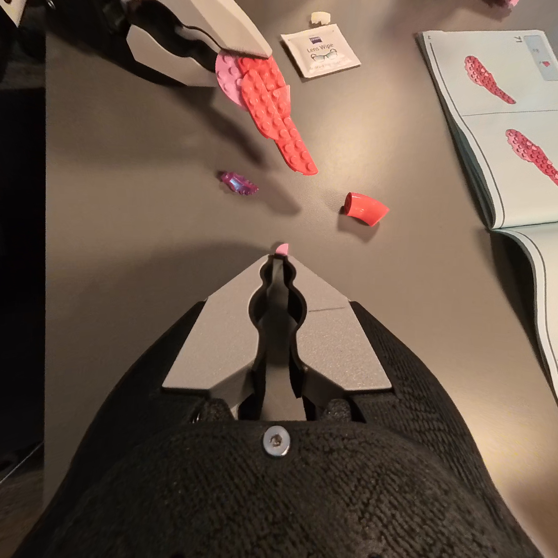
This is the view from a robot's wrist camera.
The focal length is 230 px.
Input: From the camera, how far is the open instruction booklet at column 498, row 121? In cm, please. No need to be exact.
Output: 19
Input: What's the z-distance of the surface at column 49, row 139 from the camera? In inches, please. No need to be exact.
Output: 7
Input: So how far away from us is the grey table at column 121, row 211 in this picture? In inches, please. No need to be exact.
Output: 6
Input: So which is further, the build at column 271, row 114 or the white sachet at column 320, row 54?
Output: white sachet
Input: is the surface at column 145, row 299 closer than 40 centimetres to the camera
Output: yes
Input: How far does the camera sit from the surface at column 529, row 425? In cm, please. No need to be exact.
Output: 14
